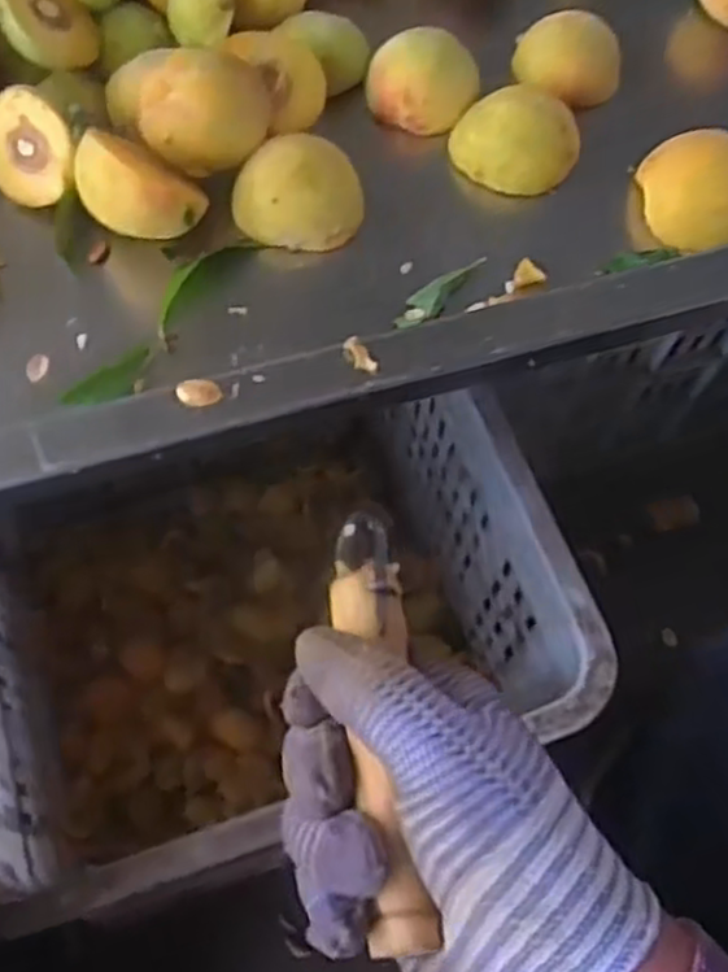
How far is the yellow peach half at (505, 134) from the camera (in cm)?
51.2
